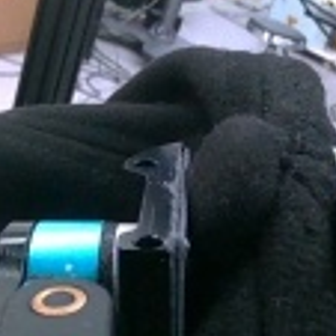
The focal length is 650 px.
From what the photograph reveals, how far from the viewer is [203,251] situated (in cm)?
9.4

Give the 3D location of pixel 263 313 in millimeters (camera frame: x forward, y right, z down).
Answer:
(86, 13, 19)

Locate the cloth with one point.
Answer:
(253, 185)

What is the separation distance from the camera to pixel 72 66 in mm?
1215

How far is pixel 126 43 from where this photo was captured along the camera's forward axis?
11.654 feet

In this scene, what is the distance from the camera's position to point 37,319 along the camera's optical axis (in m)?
0.067

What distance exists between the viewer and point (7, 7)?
2.812 m

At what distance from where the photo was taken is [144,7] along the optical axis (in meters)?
3.679

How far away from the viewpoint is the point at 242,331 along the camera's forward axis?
0.084 m

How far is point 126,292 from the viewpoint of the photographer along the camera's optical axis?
0.082 metres
